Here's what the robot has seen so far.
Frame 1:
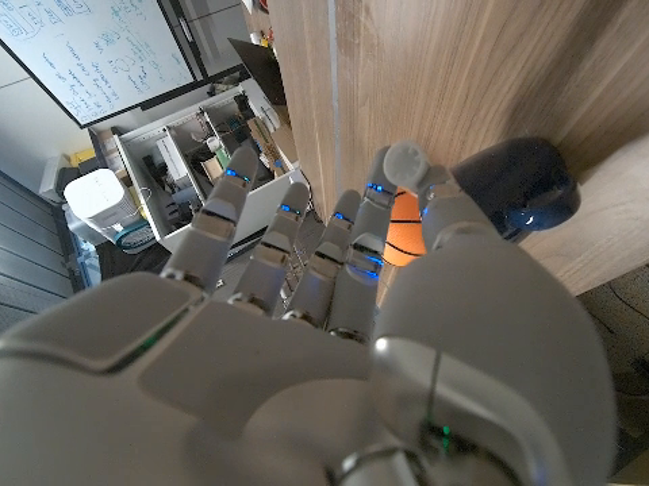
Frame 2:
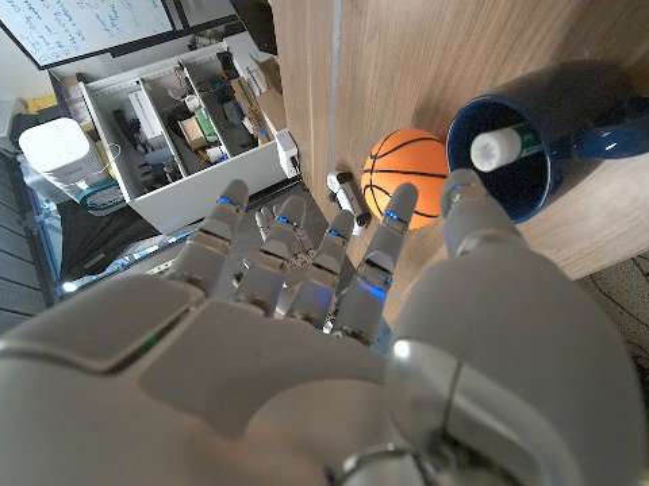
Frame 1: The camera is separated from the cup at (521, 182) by 22 cm.
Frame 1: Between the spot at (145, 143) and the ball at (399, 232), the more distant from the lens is the spot at (145, 143).
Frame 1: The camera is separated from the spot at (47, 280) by 215 cm.
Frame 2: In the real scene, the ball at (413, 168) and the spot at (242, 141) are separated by 196 cm, point to point.
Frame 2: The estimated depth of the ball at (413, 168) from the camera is 33 cm.
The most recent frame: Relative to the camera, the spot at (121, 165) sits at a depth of 194 cm.
